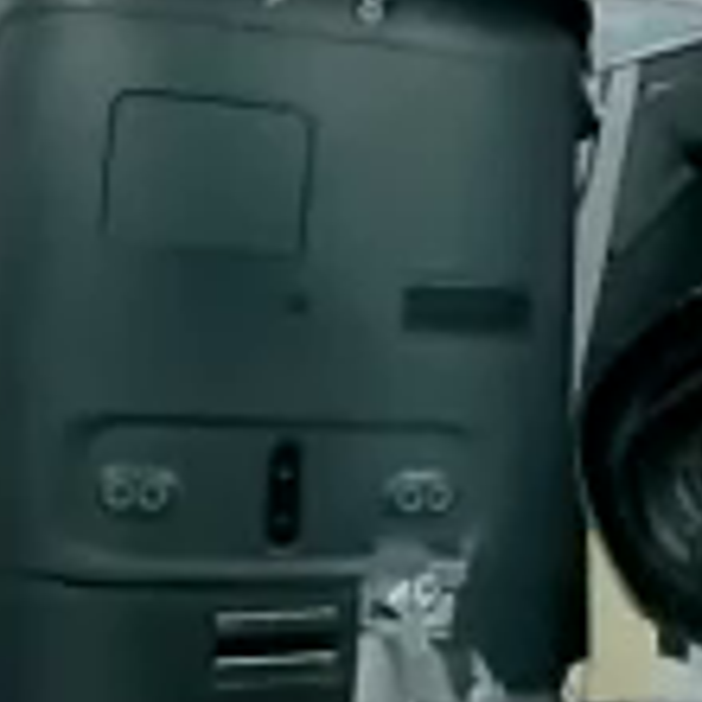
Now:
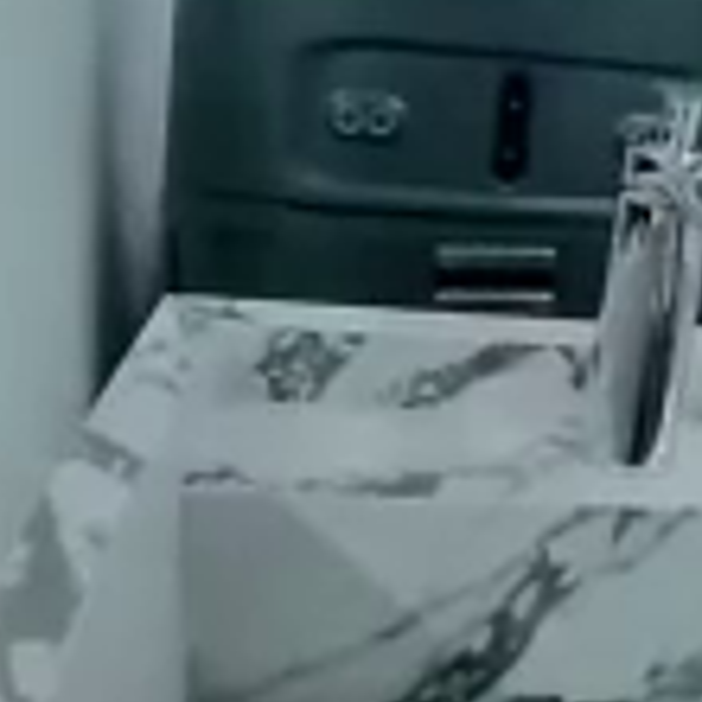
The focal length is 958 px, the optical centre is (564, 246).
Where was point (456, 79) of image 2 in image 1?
[226, 450]
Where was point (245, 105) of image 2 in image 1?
[18, 481]
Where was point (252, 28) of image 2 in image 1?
[24, 404]
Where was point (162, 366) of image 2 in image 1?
out of view
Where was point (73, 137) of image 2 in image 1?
out of view
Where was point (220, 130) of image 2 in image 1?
out of view
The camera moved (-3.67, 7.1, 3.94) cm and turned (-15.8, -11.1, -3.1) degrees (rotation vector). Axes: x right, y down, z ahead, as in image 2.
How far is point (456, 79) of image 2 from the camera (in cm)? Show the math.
Match in image 1: (226, 450)
Lens distortion: too large to triangulate
Depth ≈ 74.0 cm
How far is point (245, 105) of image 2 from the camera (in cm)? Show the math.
Match in image 1: (18, 481)
Lens distortion: too large to triangulate
Depth ≈ 73.8 cm
